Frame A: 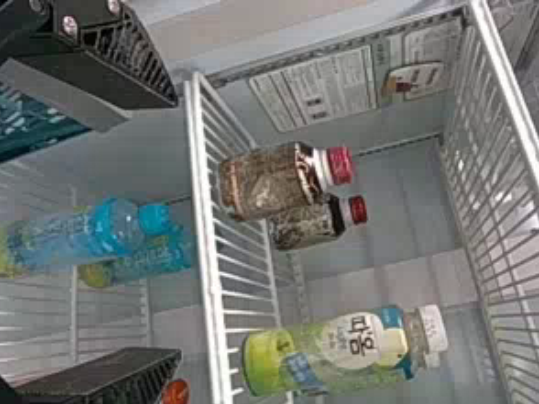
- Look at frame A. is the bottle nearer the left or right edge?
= right
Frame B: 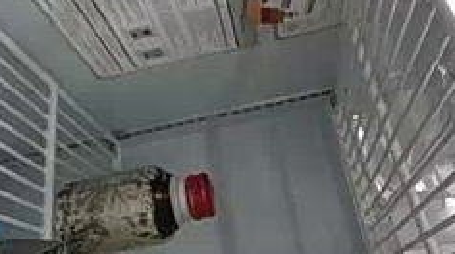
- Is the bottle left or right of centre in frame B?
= left
